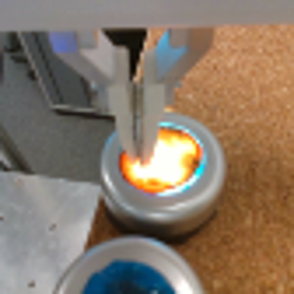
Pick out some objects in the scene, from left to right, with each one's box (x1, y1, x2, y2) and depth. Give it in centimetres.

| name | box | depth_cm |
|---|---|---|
| gray metal plate | [0, 172, 102, 294] | 68.0 |
| silver metal round container | [56, 238, 203, 294] | 16.1 |
| silver metal round container | [102, 112, 224, 238] | 17.6 |

